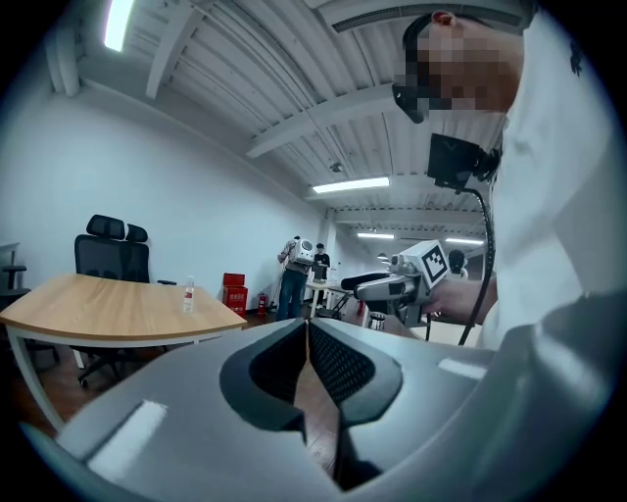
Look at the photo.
What's the camera's distance to the red crate seen at (233, 293)? Round it.
5 ft
does the camera sit more than 4 ft from the surface at (316, 173)
yes
The surface at (312, 217) is how far from the camera? Round it.
10 ft
Find the depth of the surface at (238, 218). Round it.
6 ft
Is the camera closer to the surface at (205, 191) than to the surface at (441, 212)?
yes
Give me the range from the camera to the surface at (271, 213). Round it.
7 ft
How far away from the viewer does the surface at (298, 305) sit? Round it.
7 ft
Could you tell me how far apart the surface at (312, 217) and the red crate seen at (233, 293) really are? Round it.
7 ft
